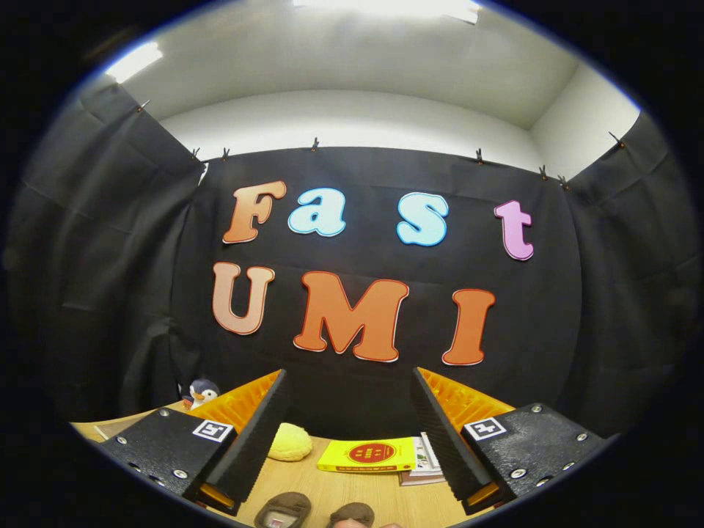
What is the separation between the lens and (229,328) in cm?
90.7

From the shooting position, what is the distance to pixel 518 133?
1.10m

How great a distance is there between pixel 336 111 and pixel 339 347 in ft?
5.05

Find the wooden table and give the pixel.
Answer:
(346,492)

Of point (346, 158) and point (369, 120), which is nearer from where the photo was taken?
point (346, 158)

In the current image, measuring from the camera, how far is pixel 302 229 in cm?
95.7

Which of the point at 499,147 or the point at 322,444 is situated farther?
the point at 499,147

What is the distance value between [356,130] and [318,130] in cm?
22.6

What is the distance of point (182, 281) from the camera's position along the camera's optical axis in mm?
1018

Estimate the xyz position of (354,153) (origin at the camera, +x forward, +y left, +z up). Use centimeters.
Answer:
(103.3, -1.1, 60.1)

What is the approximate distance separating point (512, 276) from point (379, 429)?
844 mm

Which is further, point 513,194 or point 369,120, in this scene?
point 369,120

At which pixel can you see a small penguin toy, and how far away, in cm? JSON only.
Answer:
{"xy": [200, 392], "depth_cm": 55.0}

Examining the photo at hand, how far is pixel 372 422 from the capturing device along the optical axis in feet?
2.33

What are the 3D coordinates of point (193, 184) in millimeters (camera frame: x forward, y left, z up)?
(1207, 996, 589)

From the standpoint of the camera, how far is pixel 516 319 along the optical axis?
74.2cm

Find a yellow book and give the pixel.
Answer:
(368,455)

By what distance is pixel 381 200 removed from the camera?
3.083 feet

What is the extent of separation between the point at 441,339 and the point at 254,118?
6.367 feet

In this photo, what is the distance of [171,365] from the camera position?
864 mm
